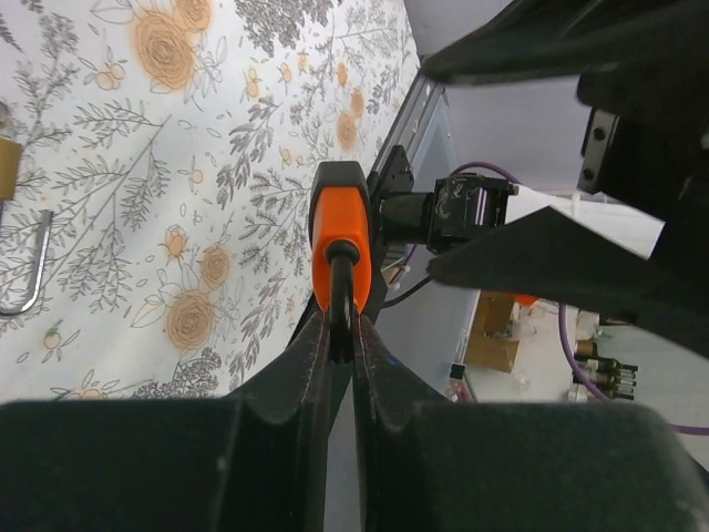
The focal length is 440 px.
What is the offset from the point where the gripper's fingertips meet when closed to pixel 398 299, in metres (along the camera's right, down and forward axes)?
(0.072, 0.022, 0.441)

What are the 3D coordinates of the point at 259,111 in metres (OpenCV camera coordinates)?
(-0.067, -0.124, 0.339)

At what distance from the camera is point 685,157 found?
0.17m

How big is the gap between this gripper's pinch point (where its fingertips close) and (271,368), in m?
0.06

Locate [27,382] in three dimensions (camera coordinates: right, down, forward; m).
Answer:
(-0.157, 0.056, 0.211)

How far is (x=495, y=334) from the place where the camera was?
7.089ft

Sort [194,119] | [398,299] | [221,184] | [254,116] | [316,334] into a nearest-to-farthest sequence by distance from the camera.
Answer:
[316,334] → [194,119] → [221,184] → [254,116] → [398,299]

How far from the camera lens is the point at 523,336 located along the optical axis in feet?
7.89

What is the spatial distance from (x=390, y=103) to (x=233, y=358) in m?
0.37

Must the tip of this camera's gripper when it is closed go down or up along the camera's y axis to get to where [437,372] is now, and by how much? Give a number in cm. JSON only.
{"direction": "down", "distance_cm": 17.0}

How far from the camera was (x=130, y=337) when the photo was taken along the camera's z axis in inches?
10.13

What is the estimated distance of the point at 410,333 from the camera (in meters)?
0.66

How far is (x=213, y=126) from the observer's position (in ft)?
0.98

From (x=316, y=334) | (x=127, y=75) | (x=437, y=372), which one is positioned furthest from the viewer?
(x=437, y=372)

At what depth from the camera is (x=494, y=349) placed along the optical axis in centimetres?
220.8

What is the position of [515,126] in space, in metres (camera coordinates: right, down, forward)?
(0.276, -0.232, 0.702)

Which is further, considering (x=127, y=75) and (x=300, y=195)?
(x=300, y=195)

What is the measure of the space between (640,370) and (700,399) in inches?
9.86

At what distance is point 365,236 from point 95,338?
7.24 inches

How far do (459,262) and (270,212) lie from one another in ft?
0.69

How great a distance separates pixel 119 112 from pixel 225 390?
0.668 feet

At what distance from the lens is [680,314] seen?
16.2cm

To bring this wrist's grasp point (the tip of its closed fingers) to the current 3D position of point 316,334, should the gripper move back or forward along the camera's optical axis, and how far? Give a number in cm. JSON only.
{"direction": "back", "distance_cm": 3.0}

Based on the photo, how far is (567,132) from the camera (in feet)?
2.23

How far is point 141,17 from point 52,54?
0.201ft

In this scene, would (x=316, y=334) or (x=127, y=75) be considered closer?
(x=316, y=334)

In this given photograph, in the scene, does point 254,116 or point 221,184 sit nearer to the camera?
point 221,184
